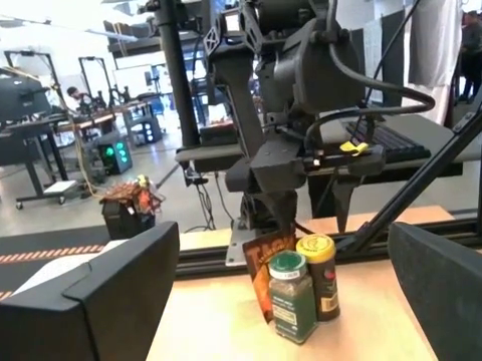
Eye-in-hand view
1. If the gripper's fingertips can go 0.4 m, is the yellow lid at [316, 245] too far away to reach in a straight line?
nope
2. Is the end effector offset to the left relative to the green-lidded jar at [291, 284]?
yep
